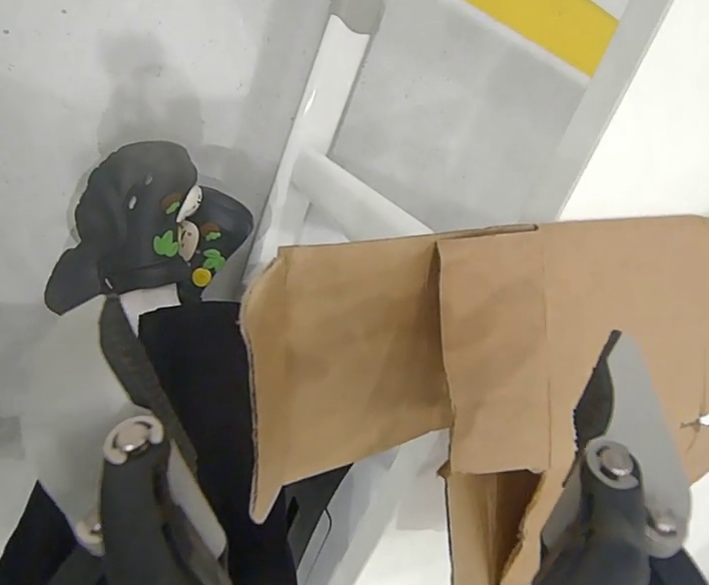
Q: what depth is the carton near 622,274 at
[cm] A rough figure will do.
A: The carton near 622,274 sits about 15 cm away.
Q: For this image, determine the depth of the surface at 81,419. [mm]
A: It's about 94 mm away.
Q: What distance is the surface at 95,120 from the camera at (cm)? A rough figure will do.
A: It's about 63 cm away.
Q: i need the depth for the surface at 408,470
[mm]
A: The surface at 408,470 sits about 185 mm away.
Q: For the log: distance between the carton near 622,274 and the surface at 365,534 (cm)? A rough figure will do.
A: Roughly 15 cm.
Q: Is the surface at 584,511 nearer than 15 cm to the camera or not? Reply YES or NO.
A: YES
